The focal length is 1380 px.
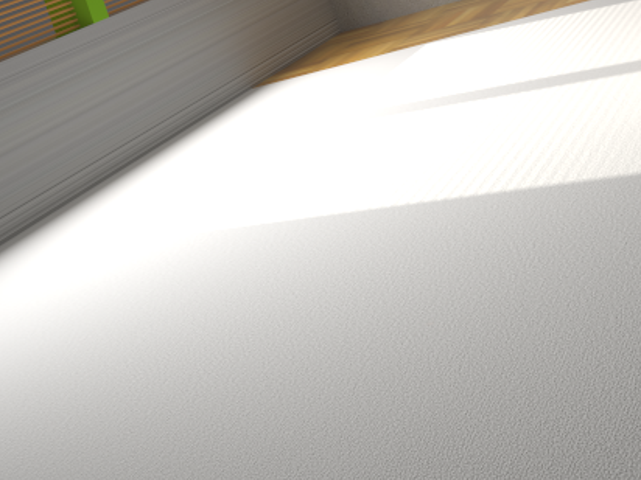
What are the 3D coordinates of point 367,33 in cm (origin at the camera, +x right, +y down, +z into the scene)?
(28, -125, 836)

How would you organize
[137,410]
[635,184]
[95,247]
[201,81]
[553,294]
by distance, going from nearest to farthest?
1. [553,294]
2. [137,410]
3. [635,184]
4. [95,247]
5. [201,81]

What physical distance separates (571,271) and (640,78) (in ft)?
5.92

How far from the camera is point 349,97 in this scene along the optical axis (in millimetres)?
6324

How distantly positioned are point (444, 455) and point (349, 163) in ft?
8.47

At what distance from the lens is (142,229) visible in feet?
16.6

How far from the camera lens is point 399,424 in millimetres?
2640

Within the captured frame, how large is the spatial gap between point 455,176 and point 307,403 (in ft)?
4.97

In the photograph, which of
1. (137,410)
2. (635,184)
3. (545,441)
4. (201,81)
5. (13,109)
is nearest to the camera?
(545,441)

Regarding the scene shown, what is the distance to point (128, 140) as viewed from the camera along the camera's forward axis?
653 centimetres

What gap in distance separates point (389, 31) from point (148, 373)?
4.95 m

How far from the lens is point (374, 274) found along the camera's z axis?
141 inches

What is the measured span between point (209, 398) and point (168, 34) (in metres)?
4.12

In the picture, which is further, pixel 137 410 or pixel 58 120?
pixel 58 120

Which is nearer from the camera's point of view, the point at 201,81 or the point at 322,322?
the point at 322,322

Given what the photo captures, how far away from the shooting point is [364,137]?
5.31 meters

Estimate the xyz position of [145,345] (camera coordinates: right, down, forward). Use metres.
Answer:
(-0.44, 0.26, 3.68)

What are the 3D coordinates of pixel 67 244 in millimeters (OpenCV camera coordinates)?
(-913, 5, 5233)

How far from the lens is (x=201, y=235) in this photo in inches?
183

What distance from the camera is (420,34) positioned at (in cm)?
754

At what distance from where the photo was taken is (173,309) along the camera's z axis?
391cm

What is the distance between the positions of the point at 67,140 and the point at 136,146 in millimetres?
507
